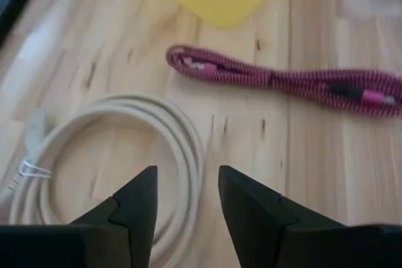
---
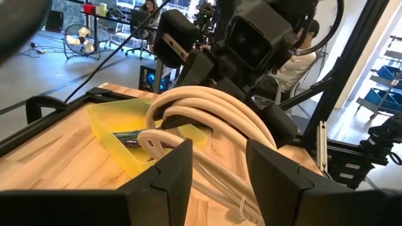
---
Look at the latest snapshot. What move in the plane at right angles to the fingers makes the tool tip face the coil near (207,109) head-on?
I'd say 0.7 centimetres left and 0.8 centimetres up.
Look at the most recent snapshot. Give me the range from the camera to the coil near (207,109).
I'd say 15.0 centimetres.
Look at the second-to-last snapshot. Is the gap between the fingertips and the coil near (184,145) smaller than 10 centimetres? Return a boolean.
True
